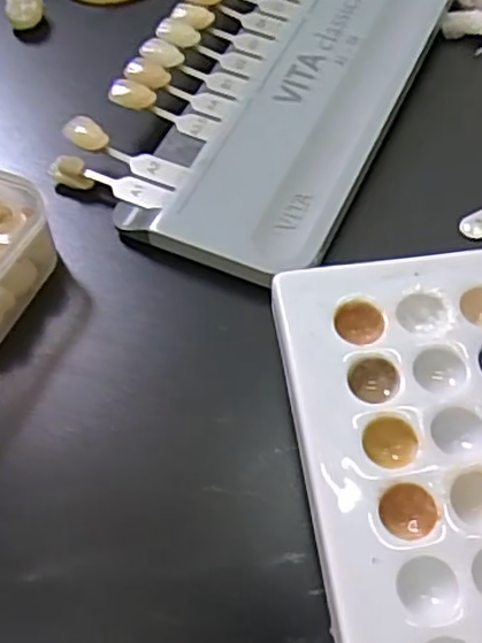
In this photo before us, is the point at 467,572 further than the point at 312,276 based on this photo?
No

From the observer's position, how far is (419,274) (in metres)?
0.152

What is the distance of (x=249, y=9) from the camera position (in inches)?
8.38

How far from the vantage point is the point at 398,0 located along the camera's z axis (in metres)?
0.208

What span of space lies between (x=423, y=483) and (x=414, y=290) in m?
0.044

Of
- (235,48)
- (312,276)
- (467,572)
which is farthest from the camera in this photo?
(235,48)

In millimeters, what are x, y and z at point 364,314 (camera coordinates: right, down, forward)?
(26, -1, 149)

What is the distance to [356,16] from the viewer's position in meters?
0.205

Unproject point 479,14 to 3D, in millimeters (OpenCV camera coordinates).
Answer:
(70, -87, 213)

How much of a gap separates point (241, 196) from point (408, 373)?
0.201 ft

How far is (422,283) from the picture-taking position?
0.151m

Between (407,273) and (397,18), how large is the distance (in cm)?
8.9

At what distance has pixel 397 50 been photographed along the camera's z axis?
0.650 feet

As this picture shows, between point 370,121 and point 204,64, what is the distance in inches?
1.91

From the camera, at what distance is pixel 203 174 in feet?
0.578

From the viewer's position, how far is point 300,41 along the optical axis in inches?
7.90

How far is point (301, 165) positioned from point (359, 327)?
0.162 ft

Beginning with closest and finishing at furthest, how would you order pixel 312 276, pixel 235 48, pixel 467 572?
1. pixel 467 572
2. pixel 312 276
3. pixel 235 48

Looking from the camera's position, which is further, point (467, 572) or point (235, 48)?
point (235, 48)

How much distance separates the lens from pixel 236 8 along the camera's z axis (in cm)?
21.3

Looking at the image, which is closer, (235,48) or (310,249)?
(310,249)

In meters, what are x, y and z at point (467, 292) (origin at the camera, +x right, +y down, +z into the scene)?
(0.048, -0.006, 0.150)
